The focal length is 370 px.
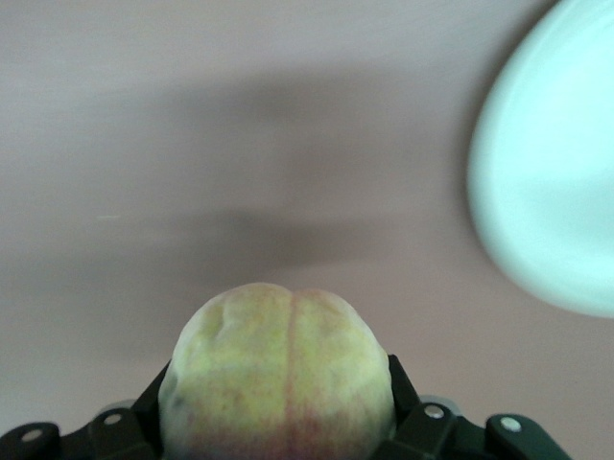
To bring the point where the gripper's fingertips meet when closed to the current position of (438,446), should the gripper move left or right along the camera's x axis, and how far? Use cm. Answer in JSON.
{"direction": "right", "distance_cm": 4.3}

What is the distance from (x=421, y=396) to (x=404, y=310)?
0.313 ft

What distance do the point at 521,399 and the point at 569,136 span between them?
0.23 m

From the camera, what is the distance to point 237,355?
11.3cm

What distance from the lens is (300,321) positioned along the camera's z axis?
13.0cm

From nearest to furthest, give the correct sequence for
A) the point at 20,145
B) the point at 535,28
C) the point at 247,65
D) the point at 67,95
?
the point at 535,28 < the point at 247,65 < the point at 67,95 < the point at 20,145

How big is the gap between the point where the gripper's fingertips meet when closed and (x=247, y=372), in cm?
5.9

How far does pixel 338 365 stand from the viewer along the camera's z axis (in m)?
0.11

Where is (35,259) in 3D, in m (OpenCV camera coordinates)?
(-0.251, 0.026, 0.338)

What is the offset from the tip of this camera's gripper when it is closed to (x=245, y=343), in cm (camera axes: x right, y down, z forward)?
(-1.0, -2.4, -4.6)

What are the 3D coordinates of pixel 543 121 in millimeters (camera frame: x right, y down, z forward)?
(143, -68, 225)

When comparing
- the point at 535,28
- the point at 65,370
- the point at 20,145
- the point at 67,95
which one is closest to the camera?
the point at 535,28

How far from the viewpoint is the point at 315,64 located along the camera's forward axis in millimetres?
237

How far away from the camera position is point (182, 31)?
24.0 centimetres

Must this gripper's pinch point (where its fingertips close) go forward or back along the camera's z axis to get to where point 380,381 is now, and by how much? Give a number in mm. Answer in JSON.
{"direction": "back", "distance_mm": 45}

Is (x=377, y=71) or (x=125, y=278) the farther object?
(x=125, y=278)

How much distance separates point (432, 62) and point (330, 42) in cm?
6.4

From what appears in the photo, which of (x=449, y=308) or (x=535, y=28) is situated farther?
(x=449, y=308)

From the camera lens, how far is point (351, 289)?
0.30m

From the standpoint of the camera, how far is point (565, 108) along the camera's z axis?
22.1 cm

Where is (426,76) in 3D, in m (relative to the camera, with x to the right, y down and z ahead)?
(0.073, -0.097, 0.231)

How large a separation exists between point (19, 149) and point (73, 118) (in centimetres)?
6.0

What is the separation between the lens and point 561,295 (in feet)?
0.88

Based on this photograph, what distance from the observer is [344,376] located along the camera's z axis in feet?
0.36

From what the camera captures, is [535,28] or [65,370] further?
[65,370]

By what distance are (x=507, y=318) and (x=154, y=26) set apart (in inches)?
13.18

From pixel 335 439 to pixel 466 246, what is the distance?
0.21m
